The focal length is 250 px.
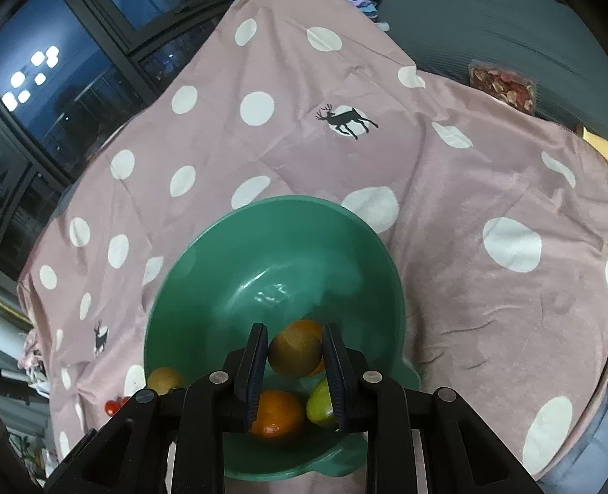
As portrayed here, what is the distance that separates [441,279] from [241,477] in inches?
8.15

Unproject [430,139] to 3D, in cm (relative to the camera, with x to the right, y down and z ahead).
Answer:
(16.8, -14.6, 28.4)

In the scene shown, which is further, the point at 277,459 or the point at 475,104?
the point at 475,104

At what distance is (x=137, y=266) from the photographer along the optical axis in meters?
0.38

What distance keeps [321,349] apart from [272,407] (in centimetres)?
7.5

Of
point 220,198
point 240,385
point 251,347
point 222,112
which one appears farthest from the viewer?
point 222,112

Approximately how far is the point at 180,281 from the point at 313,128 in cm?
31.4

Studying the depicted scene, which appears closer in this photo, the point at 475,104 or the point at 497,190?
the point at 497,190

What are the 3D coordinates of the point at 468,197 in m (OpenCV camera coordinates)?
(0.181, -0.058, 0.230)

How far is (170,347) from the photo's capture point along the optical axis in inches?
7.54

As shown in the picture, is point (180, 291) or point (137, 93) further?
point (137, 93)

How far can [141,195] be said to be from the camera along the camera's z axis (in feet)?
1.42

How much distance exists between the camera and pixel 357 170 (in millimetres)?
315

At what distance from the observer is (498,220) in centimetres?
20.2

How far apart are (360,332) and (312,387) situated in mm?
58

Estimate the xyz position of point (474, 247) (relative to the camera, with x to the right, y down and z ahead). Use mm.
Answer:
(160, -3, 197)

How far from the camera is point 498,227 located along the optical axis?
198mm

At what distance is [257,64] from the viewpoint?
382 millimetres

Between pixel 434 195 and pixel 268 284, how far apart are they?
0.650 feet

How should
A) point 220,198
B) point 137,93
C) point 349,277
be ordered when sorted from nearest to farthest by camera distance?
point 349,277 → point 220,198 → point 137,93

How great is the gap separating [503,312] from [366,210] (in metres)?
0.17

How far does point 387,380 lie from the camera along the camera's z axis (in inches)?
2.87

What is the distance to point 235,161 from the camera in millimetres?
418
